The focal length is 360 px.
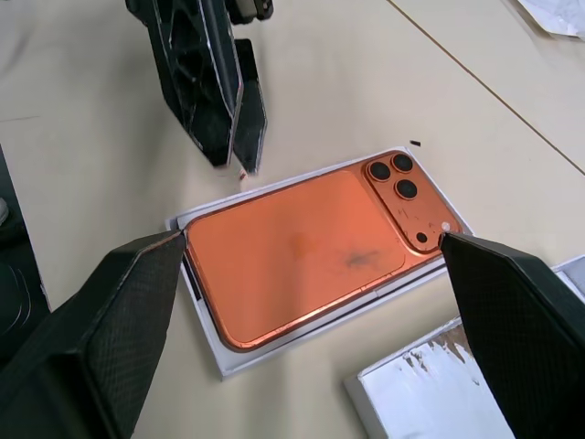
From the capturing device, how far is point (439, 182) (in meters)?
0.27

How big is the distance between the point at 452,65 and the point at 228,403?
0.36 metres

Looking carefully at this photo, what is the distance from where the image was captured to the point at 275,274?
203mm

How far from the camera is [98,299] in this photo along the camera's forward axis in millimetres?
61

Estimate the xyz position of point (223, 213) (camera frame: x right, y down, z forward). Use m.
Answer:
(-0.039, -0.003, 0.216)

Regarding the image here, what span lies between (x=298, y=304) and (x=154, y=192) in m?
0.12

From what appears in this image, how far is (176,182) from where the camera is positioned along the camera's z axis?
0.778 feet

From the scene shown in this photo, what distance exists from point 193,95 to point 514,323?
10.3cm

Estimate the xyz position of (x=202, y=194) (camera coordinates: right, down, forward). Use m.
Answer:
(-0.056, -0.016, 0.235)

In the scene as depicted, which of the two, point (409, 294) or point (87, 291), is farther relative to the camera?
point (409, 294)

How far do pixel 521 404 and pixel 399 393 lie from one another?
0.12m

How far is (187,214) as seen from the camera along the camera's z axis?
0.22 metres

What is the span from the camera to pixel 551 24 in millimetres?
423

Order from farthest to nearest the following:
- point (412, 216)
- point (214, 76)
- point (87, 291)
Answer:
point (412, 216) > point (214, 76) > point (87, 291)

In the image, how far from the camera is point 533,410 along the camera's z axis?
0.06m

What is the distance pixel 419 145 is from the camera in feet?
0.94

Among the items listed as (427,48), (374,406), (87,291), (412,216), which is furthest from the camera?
(427,48)

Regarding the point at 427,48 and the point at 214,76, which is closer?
the point at 214,76

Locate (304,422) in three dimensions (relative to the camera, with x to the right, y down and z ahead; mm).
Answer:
(8, 100, 174)

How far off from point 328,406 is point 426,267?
0.337ft

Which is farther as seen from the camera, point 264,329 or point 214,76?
point 264,329

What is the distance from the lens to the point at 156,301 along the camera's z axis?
80 millimetres

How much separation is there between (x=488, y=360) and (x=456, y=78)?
0.34 metres
